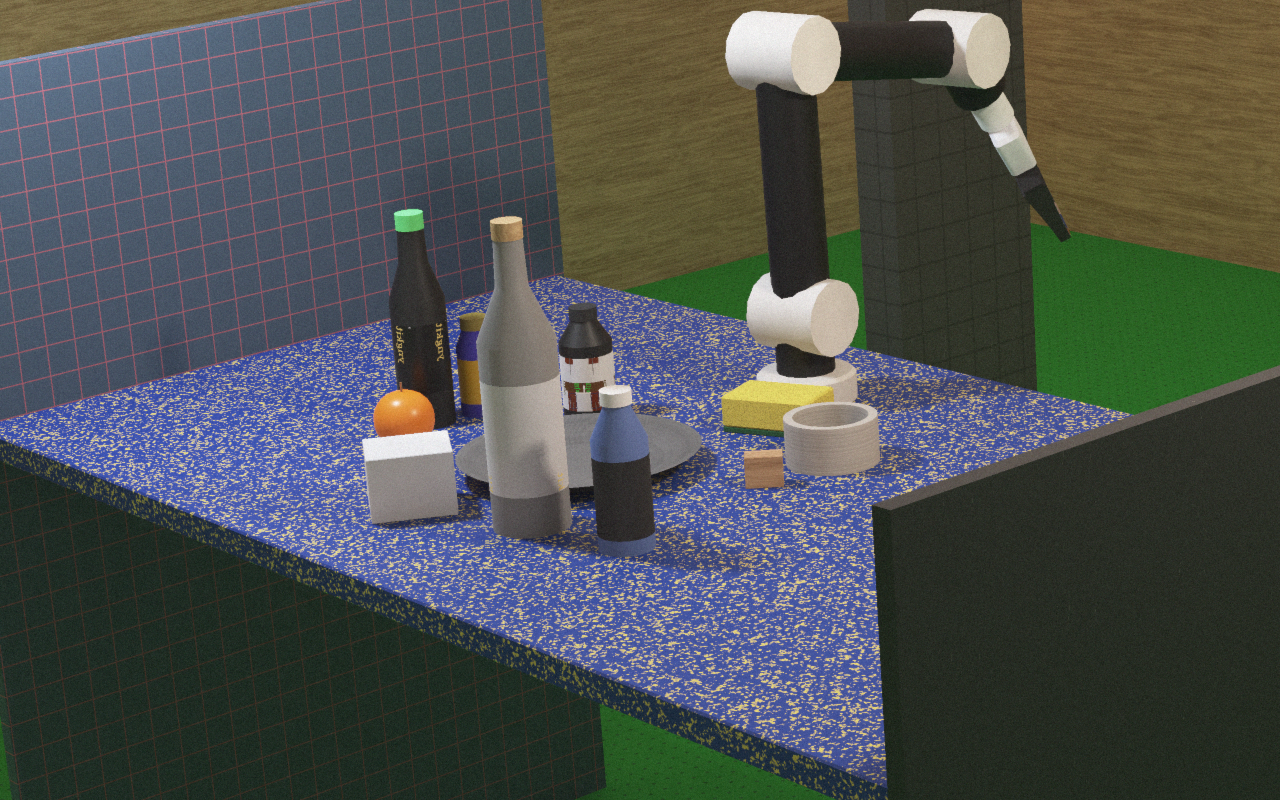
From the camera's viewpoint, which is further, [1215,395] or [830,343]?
[830,343]

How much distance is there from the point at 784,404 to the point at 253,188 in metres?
0.783

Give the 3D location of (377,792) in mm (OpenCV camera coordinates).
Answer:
(-327, 489, 3943)

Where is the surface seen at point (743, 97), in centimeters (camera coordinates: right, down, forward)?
(22.3, -65.2, 681.2)

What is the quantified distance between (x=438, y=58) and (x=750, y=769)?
1.060 meters

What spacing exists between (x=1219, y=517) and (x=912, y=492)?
0.329 m

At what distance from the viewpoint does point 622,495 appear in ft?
9.542

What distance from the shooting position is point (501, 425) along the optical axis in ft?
9.745

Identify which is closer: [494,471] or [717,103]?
[494,471]

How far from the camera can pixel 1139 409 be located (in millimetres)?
5620

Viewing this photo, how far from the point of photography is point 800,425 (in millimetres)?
3118

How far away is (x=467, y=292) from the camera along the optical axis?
389.4cm

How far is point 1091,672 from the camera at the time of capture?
2455 mm

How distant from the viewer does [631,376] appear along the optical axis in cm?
350.7

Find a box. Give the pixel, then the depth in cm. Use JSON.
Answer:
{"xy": [410, 477], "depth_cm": 306.4}

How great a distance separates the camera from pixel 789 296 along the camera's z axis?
10.835 ft

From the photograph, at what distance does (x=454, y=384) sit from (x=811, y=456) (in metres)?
0.566
